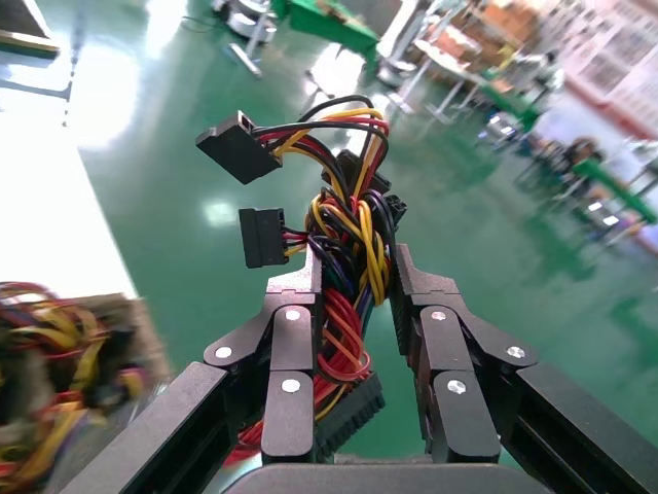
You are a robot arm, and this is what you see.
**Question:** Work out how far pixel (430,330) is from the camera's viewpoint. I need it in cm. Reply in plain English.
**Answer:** Roughly 10.3 cm.

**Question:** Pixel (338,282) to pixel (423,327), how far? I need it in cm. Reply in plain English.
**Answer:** Somewhere around 4.2 cm.

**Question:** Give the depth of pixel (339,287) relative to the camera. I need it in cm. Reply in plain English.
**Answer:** I'd estimate 14.2 cm.

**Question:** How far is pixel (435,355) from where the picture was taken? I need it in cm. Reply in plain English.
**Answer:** Approximately 9.5 cm.

